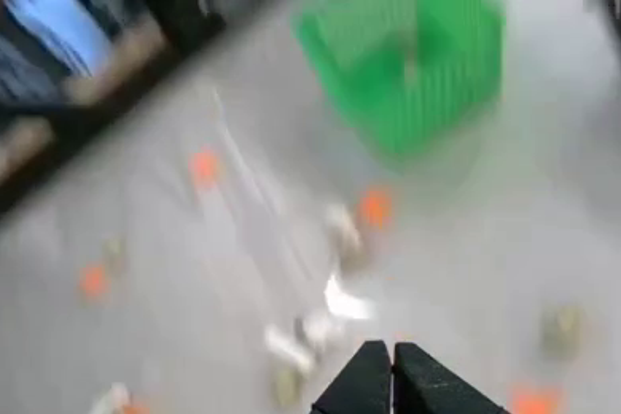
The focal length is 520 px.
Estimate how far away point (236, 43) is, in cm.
54.5
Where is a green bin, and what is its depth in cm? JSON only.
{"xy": [400, 59], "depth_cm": 40.2}
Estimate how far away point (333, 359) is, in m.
0.304
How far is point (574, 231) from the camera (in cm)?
27.6
